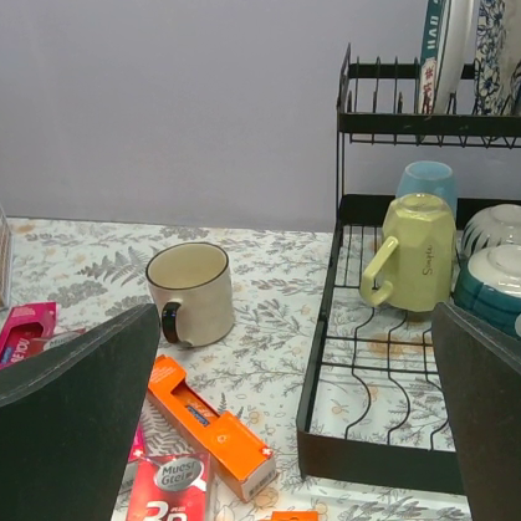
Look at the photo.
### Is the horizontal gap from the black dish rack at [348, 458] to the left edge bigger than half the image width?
yes

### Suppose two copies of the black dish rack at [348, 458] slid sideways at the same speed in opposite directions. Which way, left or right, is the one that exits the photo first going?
right

